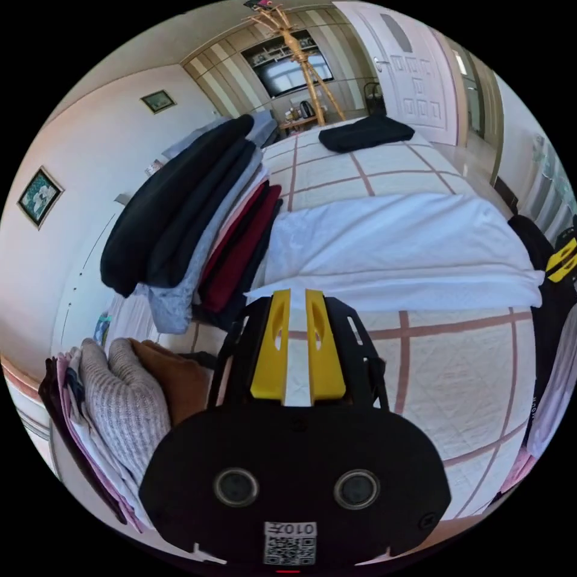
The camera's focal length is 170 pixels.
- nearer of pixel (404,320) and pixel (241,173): Pixel (404,320).
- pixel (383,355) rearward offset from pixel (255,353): 11.7cm.
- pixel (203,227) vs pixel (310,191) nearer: Pixel (203,227).
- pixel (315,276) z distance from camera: 29.1cm.
